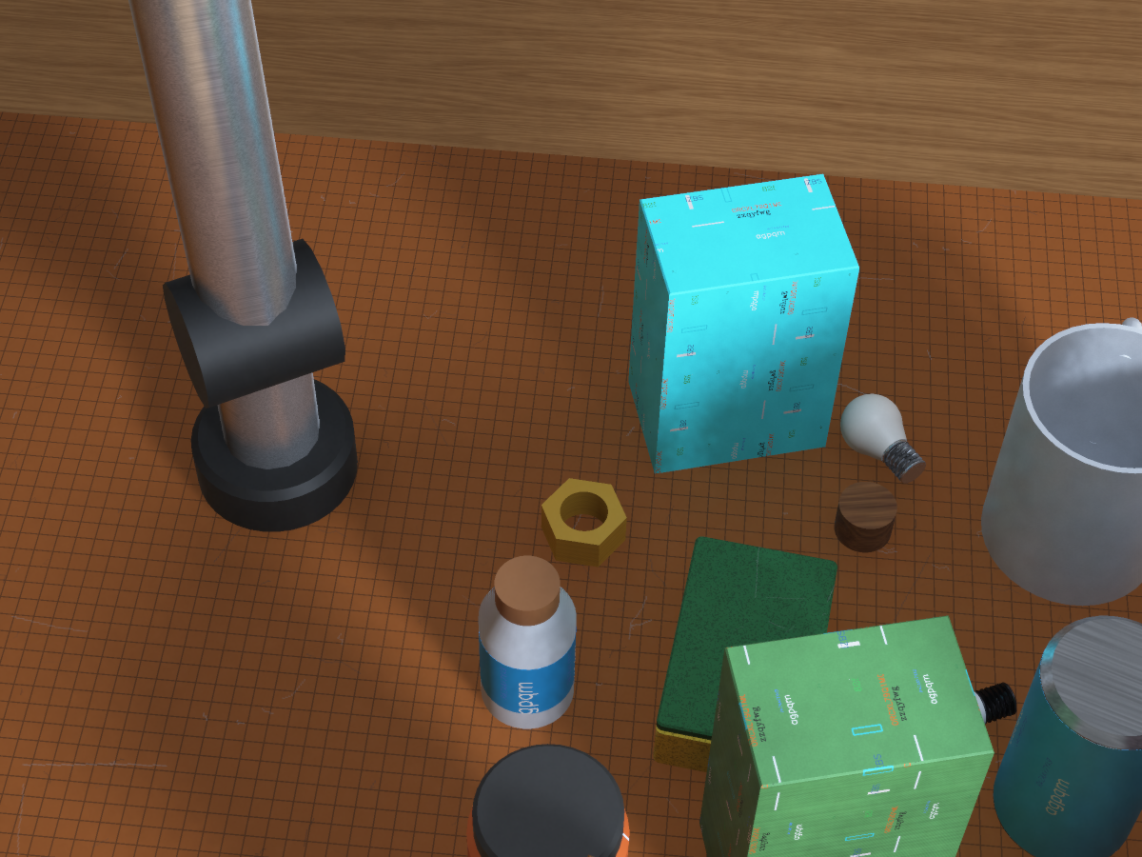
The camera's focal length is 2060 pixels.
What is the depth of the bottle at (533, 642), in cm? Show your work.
True size ~ 4.5 cm
Endpoints: (479, 642), (575, 642)
Size in pixels = 575 - 479 = 96 px
Depth = focal length * true size / size in pixels = 2060 * 4.5 / 96 = 96.6 cm
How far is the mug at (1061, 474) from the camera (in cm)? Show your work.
True size ~ 14.1 cm
Endpoints: (1061, 331), (1061, 603)
Size in pixels = 603 - 331 = 272 px
Depth = focal length * true size / size in pixels = 2060 * 14.1 / 272 = 106.8 cm
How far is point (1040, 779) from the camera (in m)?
0.913
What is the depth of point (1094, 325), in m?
1.010
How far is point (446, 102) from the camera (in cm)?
231.5
